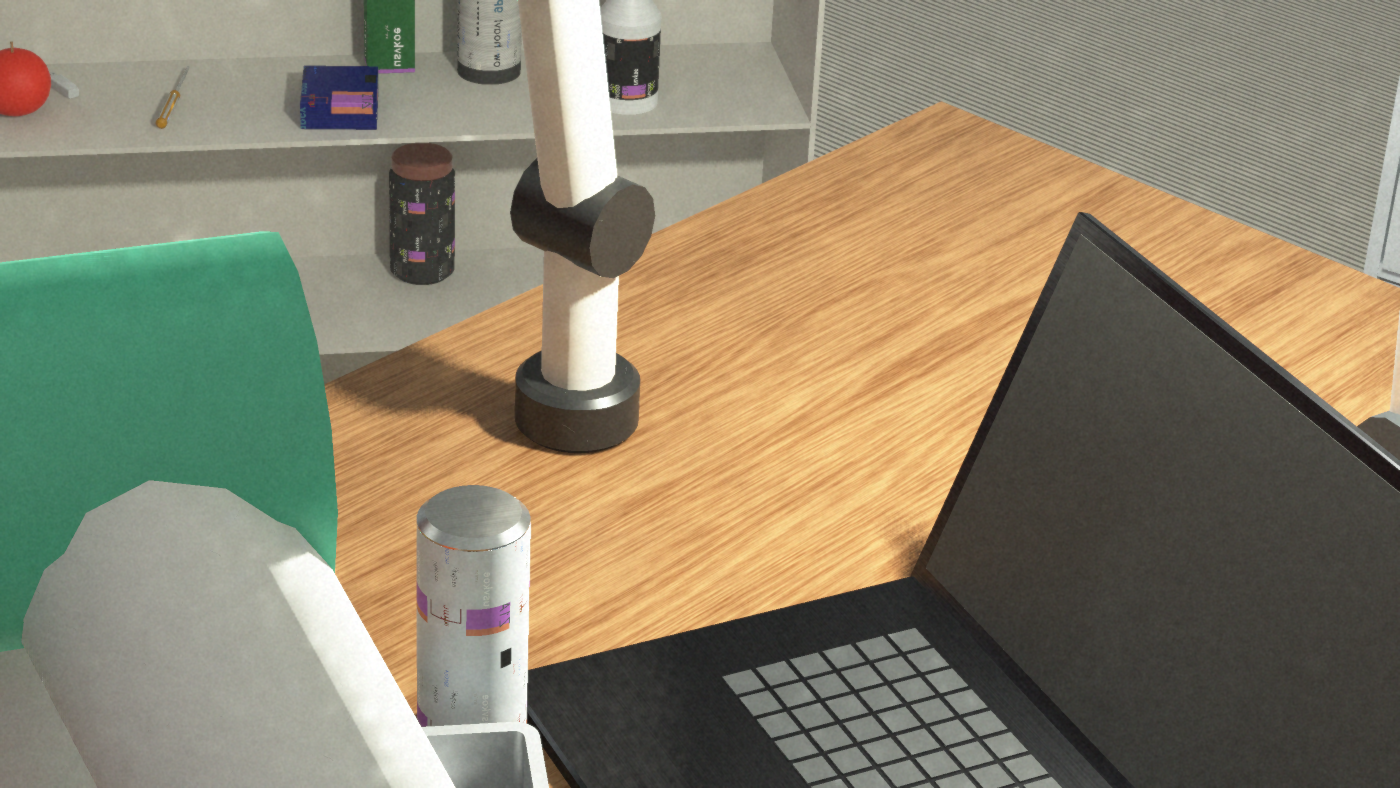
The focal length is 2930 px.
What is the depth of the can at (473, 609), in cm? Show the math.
Actual size ≈ 11.4 cm
Edges: (473, 485), (473, 723)
Apparent size = 723 − 485 = 238 px
Distance = focal length × actual size / apparent size = 2930 × 11.4 / 238 = 140.3 cm
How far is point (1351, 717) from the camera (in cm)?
128.3
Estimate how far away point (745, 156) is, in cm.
302.5
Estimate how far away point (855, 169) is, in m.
1.992
